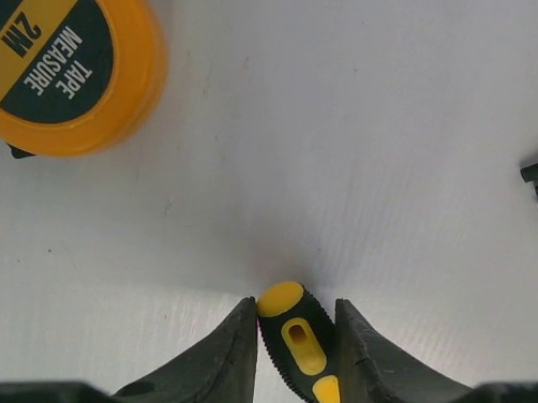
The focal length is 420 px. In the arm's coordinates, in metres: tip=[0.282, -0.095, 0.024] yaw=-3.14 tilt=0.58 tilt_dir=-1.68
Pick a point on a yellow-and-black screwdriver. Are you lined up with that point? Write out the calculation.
Yellow-and-black screwdriver: pixel (299, 342)
Where the gripper would land: (295, 309)
Gap right in the image: about 0.000 m
Gap up in the image: about -0.008 m
Image right, in the arm's axes = (cos(yaw), sin(yaw)) = (cos(-3.14), sin(-3.14)) = (-1.000, -0.002)
Image up, in the arm's axes = (-sin(yaw), cos(yaw)) = (0.002, -1.000)
Move = gap right * image right + gap up * image up = 0.000 * (-1.000, -0.002) + (-0.008) * (0.002, -1.000) = (0.000, 0.008) m
New position = tip + move = (0.282, -0.095) + (0.000, 0.008) = (0.282, -0.087) m
Distance to move = sqrt(0.000^2 + 0.008^2) = 0.008 m
Lined up (within 0.02 m)? 0.008 < 0.02, so yes
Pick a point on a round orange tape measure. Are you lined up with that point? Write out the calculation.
Round orange tape measure: pixel (53, 63)
Where the gripper would land: (295, 309)
Gap right in the image: about -0.066 m
Gap up in the image: about 0.079 m
Image right, in the arm's axes = (cos(yaw), sin(yaw)) = (cos(-3.14), sin(-3.14)) = (-1.000, -0.002)
Image up, in the arm's axes = (-sin(yaw), cos(yaw)) = (0.002, -1.000)
Move = gap right * image right + gap up * image up = -0.066 * (-1.000, -0.002) + 0.079 * (0.002, -1.000) = (0.066, -0.079) m
New position = tip + move = (0.282, -0.095) + (0.066, -0.079) = (0.348, -0.174) m
Distance to move = sqrt(0.066^2 + (-0.079)^2) = 0.103 m
Lined up (within 0.02 m)? 0.103 >= 0.02, so no
